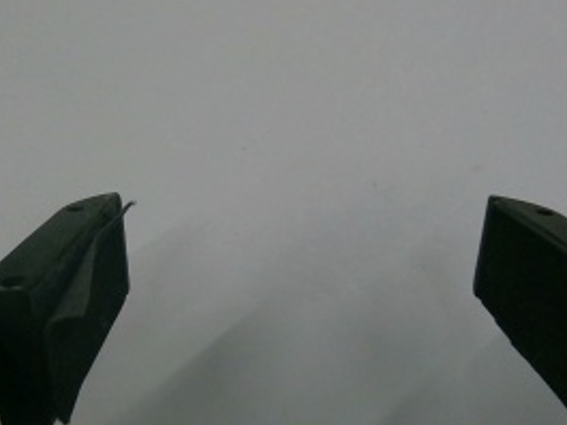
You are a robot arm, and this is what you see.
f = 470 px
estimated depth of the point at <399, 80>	178mm
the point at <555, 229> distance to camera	81mm
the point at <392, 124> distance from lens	165mm
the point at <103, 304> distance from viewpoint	86mm
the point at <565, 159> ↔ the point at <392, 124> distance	56mm
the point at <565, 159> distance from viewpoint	155mm
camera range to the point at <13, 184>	156mm
